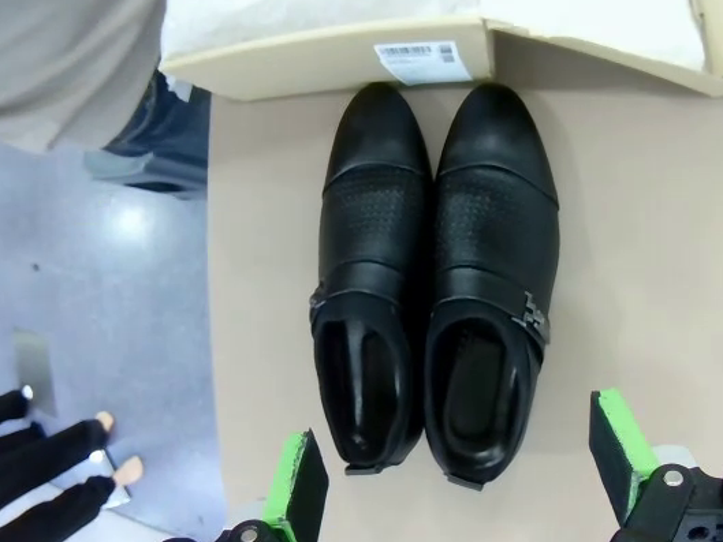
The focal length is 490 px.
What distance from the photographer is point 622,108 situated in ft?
1.054

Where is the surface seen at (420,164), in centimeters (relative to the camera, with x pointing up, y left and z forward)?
(7.5, -4.0, 34.0)

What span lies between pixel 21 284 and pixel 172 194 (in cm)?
94.2

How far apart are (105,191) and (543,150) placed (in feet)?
5.379

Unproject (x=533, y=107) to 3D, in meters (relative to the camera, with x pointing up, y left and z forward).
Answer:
(0.125, -0.127, 0.342)

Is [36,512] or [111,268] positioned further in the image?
[111,268]

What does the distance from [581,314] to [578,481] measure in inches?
5.47

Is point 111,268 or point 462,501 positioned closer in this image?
point 462,501

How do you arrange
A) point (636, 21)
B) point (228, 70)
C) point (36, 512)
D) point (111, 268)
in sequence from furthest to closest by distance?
point (111, 268) → point (36, 512) → point (228, 70) → point (636, 21)

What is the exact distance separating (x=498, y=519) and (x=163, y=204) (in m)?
1.438

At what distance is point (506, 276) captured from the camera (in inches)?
11.51

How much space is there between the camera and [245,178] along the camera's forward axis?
1.364ft

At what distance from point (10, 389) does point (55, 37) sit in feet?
7.172

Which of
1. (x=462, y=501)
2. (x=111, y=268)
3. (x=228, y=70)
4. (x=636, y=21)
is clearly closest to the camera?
(x=636, y=21)

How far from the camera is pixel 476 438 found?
1.036 feet

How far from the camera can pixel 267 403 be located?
1.396ft

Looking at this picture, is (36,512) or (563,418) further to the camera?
(36,512)

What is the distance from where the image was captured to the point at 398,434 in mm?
303

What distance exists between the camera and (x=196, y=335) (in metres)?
1.504

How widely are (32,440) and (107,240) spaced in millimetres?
1020

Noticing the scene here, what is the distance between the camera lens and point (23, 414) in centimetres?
181.2

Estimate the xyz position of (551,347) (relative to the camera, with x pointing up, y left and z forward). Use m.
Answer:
(-0.056, -0.143, 0.350)

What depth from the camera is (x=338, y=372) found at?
32.2cm
